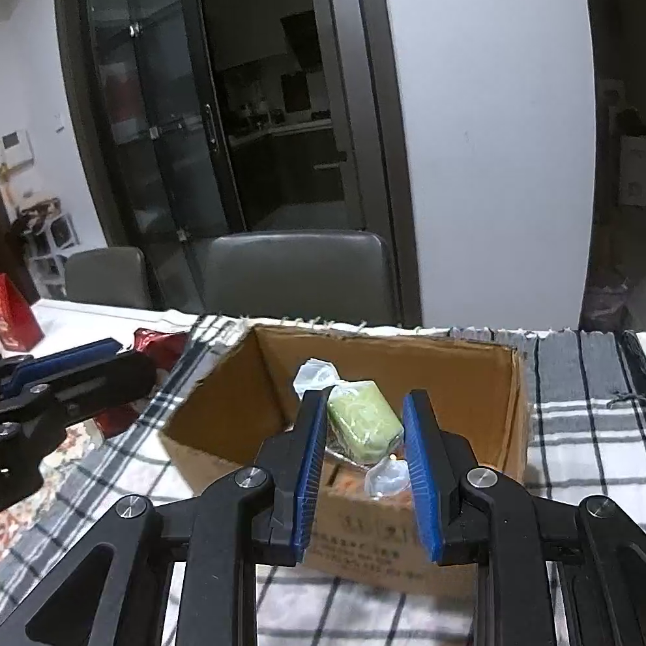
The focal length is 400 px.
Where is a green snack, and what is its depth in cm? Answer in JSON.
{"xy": [367, 428], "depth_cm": 11.5}
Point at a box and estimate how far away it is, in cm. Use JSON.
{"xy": [364, 540], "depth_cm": 20.8}
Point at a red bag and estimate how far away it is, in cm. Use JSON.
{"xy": [19, 319], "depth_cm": 64.3}
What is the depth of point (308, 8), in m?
2.78
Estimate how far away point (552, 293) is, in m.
1.29
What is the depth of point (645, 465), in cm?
30.1
